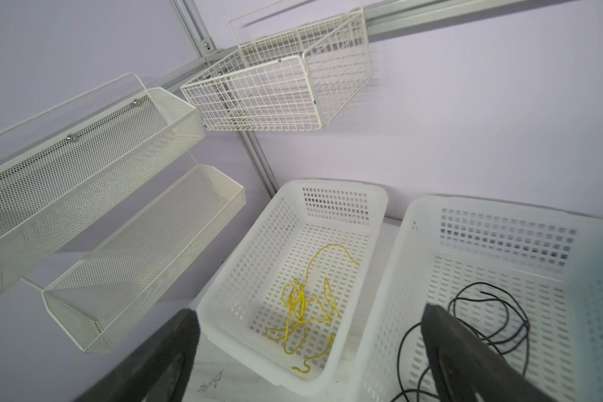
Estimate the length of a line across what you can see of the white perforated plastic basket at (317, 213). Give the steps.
Real size ≈ 35.6 cm
Edge pixels: (255, 371), (319, 180)
Apparent size = sqrt((319 - 255)^2 + (371 - 180)^2) = 201 px
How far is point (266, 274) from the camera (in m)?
0.527
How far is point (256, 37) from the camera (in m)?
0.464
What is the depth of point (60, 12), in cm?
37.2
